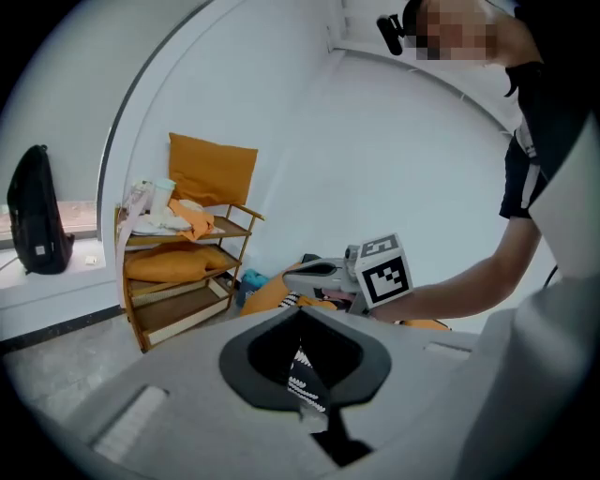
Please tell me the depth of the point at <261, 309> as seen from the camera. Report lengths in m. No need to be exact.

Approx. 0.54 meters.

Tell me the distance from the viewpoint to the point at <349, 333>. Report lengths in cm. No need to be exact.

Approx. 6 centimeters.

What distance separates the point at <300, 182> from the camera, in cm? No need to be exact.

Approx. 113 centimeters.

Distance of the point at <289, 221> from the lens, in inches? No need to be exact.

Approx. 46 inches.

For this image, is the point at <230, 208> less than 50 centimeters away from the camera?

No.

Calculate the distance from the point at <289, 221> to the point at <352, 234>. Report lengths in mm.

Approx. 522 millimeters.

